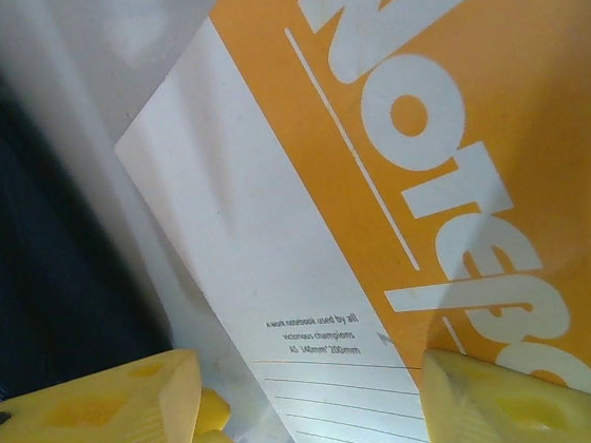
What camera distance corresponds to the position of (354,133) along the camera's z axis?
0.244 feet

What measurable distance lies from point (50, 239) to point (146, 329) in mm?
67

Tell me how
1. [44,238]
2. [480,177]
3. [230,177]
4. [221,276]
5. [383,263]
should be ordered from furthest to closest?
[44,238] → [221,276] → [230,177] → [383,263] → [480,177]

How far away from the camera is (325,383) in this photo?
12.4 centimetres

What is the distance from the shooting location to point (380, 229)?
0.266ft

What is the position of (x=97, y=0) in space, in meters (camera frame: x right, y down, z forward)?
(-0.054, -0.061, 0.114)

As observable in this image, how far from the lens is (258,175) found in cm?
9.9

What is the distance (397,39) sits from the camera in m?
0.06

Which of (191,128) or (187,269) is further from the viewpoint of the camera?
(187,269)

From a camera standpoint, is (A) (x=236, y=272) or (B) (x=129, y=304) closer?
(A) (x=236, y=272)

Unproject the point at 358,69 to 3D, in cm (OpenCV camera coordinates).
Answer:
(1.0, -2.5, 6.8)

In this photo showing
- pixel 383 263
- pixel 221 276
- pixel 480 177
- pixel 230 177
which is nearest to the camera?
pixel 480 177

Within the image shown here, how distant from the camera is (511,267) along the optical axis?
65mm

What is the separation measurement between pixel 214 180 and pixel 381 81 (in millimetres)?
61

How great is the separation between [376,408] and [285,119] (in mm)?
80

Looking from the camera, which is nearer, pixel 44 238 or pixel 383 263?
pixel 383 263

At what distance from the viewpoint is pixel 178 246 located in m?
0.15

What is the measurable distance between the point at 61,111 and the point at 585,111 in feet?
0.59

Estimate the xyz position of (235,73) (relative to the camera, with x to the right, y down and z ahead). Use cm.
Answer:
(-1.3, -3.2, 8.9)

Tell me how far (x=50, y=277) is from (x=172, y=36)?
141 mm

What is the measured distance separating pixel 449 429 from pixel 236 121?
0.08 meters

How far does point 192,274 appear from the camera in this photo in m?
0.16

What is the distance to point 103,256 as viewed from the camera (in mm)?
217
